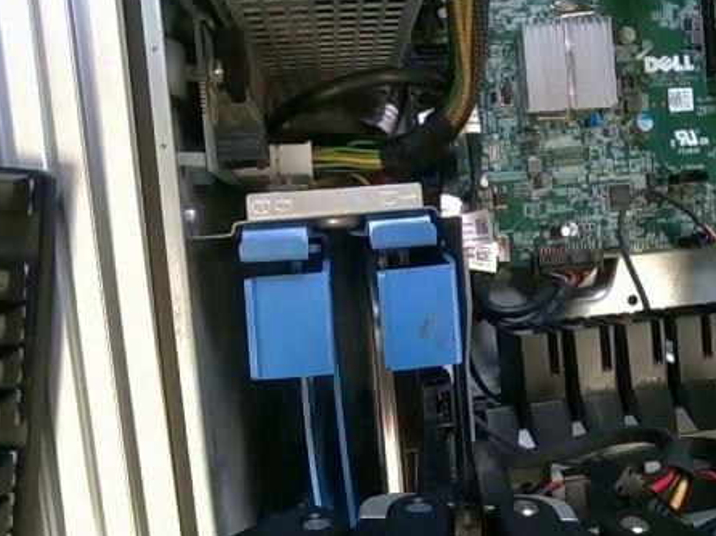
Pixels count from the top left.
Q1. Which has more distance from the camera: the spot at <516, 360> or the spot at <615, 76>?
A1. spot at <615, 76>

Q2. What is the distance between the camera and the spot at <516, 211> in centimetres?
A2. 30.3

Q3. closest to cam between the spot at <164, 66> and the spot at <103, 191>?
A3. spot at <164, 66>

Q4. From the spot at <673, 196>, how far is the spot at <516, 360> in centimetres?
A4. 13.9

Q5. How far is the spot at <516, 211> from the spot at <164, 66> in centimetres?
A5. 19.9

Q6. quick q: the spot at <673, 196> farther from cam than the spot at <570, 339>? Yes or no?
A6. Yes.

